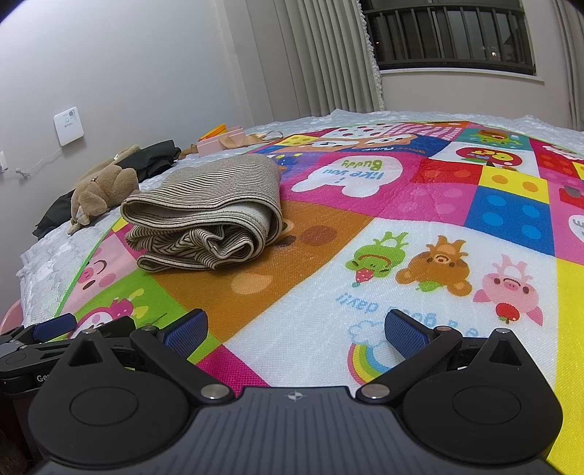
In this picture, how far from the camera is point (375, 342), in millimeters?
148

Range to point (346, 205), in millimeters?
311

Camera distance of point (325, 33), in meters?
1.629

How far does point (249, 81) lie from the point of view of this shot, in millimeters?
1604

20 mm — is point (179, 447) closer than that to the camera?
no

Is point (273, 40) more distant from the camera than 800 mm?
yes

